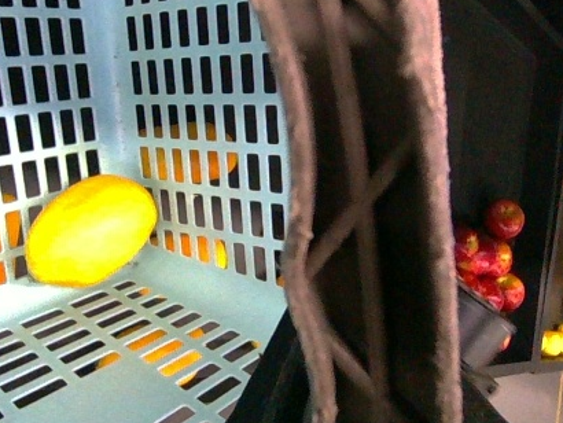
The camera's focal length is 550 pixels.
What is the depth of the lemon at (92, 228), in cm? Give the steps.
True span ≈ 8.1 cm
Edges: (30, 276), (146, 188)
Span in pixels = √((146 − 30)² + (276 − 188)²) = 146 px
Depth = focal length × true span / span in pixels = 550 × 8.1 / 146 = 30.5 cm
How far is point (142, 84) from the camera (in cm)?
32.6
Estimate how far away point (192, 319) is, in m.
0.313
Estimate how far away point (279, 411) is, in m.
0.073
